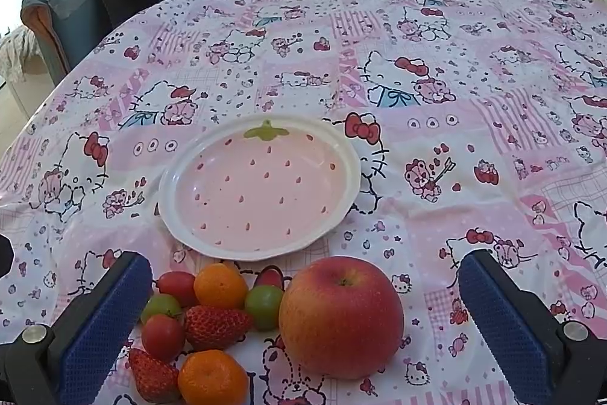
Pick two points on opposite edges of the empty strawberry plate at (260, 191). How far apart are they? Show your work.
Actual span ≈ 20.0 cm
Edge pixels: (160, 215), (359, 159)
Apparent span = √((359 - 160)² + (215 - 159)²) = 207 px
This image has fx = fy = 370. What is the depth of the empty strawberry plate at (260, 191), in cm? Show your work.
Distance from the camera = focal length × actual span / apparent span = 370 × 20.0 / 207 = 35.7 cm
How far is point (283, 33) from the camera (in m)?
0.631
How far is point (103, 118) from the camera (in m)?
0.448
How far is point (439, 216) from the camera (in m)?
0.313
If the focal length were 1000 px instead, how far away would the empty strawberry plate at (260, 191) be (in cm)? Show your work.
Distance from the camera = focal length × actual span / apparent span = 1000 × 20.0 / 207 = 96.6 cm
